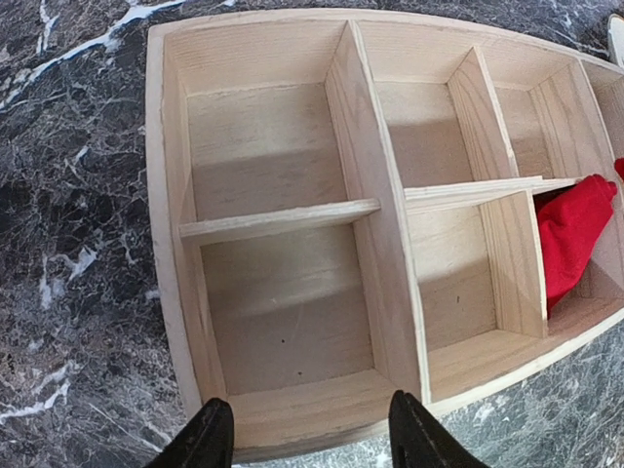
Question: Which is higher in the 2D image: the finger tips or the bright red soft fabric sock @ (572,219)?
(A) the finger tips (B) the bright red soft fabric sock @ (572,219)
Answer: (B) the bright red soft fabric sock @ (572,219)

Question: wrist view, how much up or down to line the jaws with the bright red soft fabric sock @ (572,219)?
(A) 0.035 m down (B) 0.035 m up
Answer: (B) 0.035 m up

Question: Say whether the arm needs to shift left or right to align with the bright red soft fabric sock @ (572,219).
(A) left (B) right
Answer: (B) right

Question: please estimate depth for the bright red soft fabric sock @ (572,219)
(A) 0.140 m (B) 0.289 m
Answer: (A) 0.140 m

